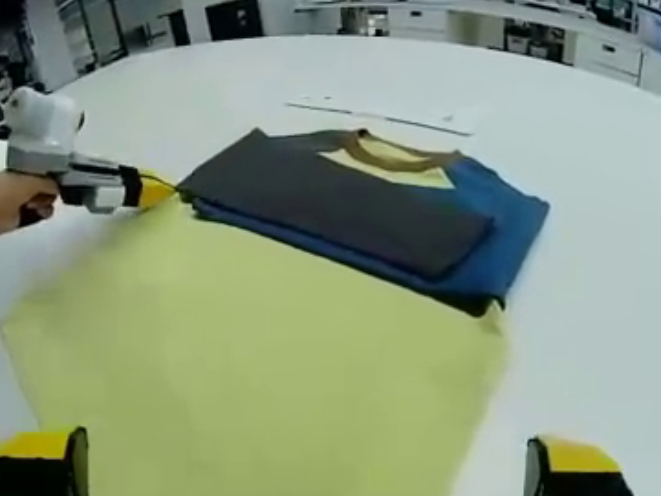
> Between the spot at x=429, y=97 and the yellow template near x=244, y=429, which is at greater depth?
spot at x=429, y=97
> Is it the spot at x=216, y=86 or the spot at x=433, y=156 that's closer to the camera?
spot at x=433, y=156
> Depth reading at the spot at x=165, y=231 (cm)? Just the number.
33.8
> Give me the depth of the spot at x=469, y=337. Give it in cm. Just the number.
22.0
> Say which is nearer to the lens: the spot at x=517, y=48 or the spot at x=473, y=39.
spot at x=473, y=39
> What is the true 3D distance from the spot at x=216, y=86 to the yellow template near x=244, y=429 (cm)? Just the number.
72.2
